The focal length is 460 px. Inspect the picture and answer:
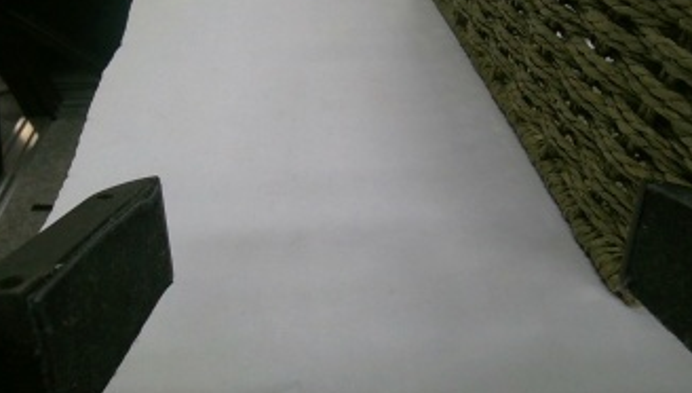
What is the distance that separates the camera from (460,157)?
0.609ft

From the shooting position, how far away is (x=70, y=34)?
1.161 m

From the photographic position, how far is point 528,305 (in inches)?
5.48

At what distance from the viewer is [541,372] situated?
125 millimetres

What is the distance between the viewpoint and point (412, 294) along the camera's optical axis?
142 mm

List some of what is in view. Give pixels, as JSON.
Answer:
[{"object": "olive wicker basket", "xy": [640, 60]}]

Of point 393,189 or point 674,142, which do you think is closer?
point 674,142

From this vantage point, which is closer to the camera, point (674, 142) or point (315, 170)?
point (674, 142)

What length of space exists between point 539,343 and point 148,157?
159 millimetres

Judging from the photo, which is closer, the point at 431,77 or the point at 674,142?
the point at 674,142

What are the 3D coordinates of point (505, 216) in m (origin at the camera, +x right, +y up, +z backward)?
(0.057, -0.007, -0.164)

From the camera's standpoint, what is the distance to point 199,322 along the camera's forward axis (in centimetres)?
13.6

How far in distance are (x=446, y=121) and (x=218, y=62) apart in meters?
0.123

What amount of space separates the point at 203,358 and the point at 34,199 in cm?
95.5

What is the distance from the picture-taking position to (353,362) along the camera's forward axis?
127 mm

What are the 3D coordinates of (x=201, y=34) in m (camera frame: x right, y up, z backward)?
(-0.083, 0.093, -0.259)

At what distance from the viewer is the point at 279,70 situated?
0.231 m

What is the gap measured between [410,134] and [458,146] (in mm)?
21
